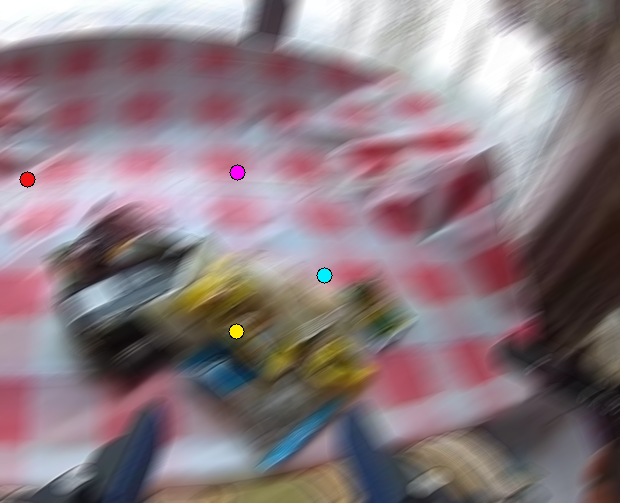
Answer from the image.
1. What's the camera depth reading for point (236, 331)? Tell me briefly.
22.8 centimetres or so.
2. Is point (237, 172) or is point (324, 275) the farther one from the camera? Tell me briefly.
It's point (237, 172).
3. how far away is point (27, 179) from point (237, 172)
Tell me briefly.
Approximately 28.5 centimetres.
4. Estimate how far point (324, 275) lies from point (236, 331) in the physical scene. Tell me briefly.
Looks like 15.4 centimetres.
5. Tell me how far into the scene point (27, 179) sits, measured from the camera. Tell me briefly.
Around 34.5 centimetres.
